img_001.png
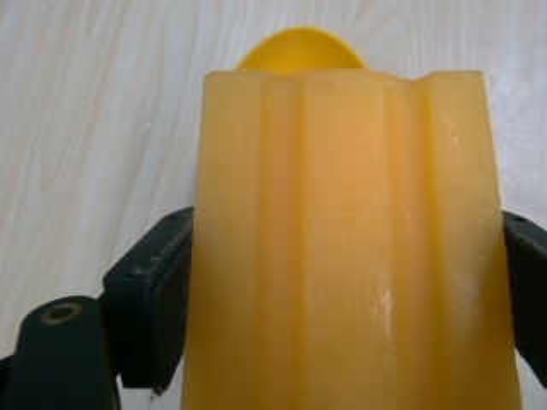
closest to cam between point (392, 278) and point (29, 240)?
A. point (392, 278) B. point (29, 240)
A.
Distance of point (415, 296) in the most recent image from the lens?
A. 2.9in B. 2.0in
A.
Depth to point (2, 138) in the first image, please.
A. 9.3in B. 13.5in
A.
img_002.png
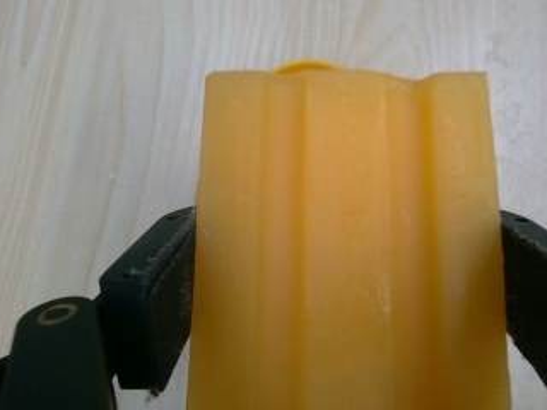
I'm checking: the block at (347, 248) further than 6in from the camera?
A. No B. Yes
A.
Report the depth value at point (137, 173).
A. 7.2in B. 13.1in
A.
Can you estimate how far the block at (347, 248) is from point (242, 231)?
0.8in
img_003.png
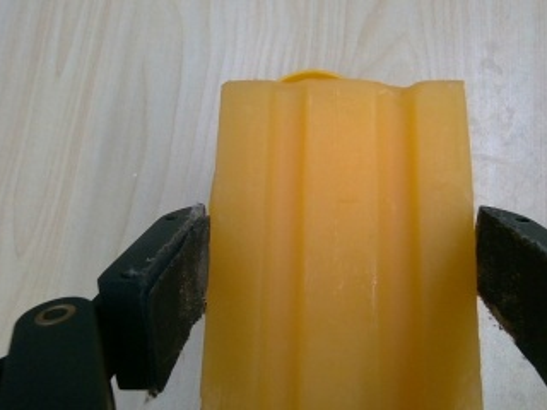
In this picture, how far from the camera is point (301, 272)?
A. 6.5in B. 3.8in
B.
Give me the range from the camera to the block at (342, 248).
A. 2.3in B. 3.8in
B.
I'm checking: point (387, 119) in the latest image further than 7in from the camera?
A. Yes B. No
B.
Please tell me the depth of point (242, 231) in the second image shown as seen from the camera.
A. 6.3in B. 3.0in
B.
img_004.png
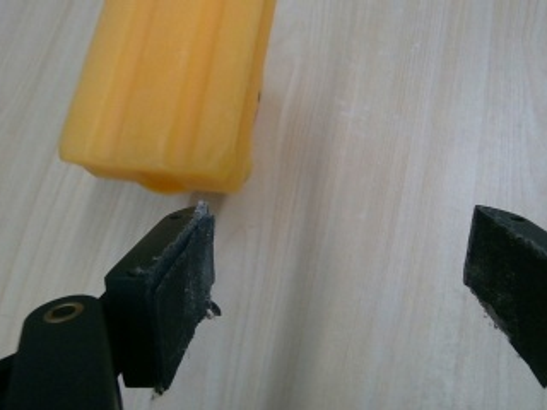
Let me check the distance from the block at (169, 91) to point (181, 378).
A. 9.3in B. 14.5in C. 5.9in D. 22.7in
C.
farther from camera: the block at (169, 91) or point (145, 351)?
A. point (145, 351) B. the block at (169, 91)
B.
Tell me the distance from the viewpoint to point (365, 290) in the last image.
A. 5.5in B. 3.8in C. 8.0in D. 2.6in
C.
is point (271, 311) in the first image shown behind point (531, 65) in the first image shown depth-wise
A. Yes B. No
B.
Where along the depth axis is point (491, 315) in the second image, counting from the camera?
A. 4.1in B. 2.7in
B.
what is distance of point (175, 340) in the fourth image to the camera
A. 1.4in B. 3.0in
B.
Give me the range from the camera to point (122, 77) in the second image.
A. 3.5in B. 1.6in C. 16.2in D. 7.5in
D.
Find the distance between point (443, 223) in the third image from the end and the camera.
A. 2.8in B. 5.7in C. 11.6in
A.
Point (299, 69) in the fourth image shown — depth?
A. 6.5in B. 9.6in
B.
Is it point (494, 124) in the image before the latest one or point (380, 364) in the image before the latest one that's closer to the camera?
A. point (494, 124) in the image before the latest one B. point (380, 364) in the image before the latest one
B.
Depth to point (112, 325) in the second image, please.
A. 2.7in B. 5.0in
A.
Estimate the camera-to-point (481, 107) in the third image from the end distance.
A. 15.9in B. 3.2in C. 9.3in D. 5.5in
B.
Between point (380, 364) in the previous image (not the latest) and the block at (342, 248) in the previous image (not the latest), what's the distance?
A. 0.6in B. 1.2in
B.
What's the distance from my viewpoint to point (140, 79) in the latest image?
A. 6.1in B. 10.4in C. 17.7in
A.
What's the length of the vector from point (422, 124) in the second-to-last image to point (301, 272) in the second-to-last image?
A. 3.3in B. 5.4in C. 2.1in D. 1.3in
C.
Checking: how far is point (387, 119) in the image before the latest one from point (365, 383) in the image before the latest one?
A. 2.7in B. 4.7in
A.
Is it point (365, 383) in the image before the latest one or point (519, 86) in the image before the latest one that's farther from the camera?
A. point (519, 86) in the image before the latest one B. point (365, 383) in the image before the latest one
A.
